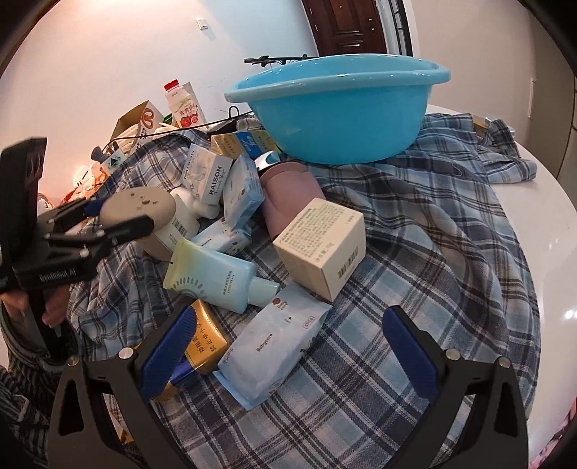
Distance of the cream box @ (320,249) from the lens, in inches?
The cream box @ (320,249) sits about 5 in away.

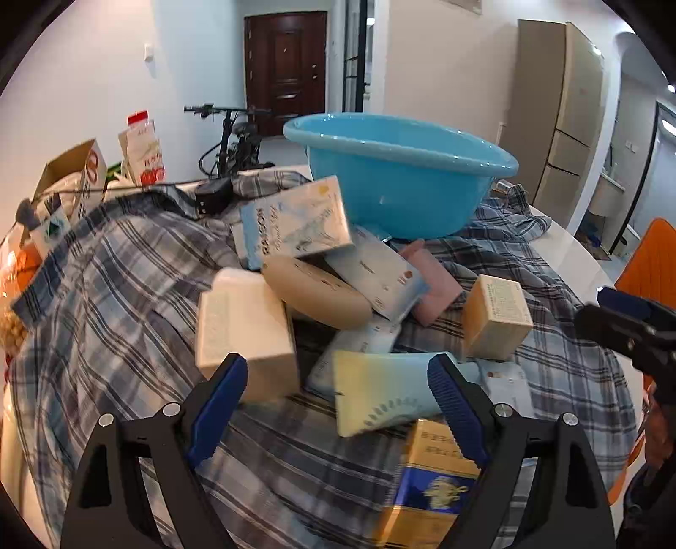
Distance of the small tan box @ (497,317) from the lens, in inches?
The small tan box @ (497,317) sits about 6 in away.

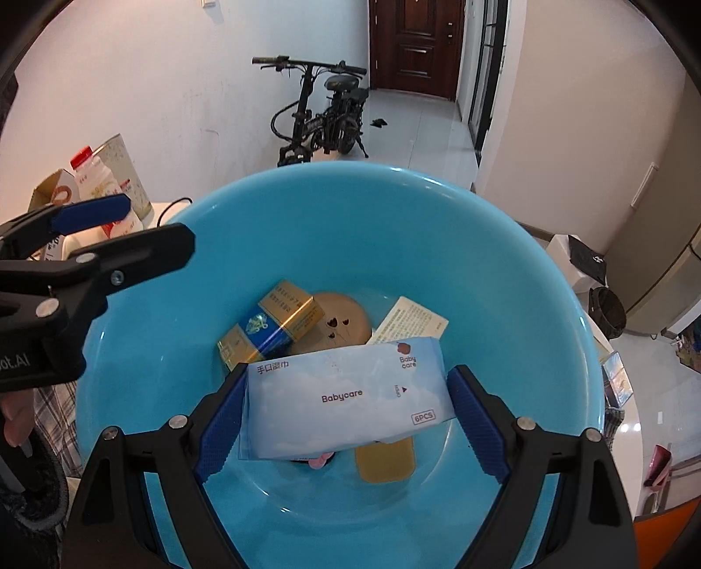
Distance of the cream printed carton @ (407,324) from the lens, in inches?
The cream printed carton @ (407,324) sits about 7 in away.

